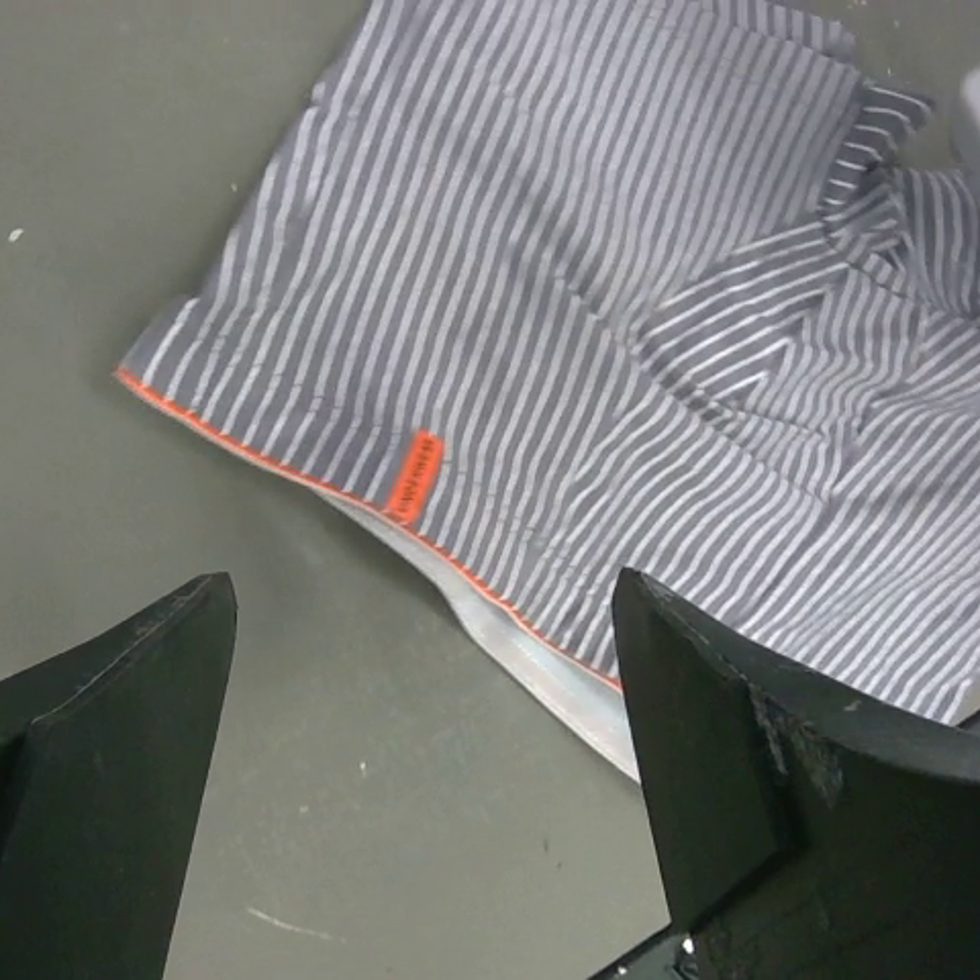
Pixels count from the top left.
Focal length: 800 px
- Would it be wrong to say the gripper is to the left of the orange-trimmed hem in the wrist camera image?
= yes
- Scanning this image left to right, as in English, would you reach the orange-trimmed hem after or before the centre?
= before
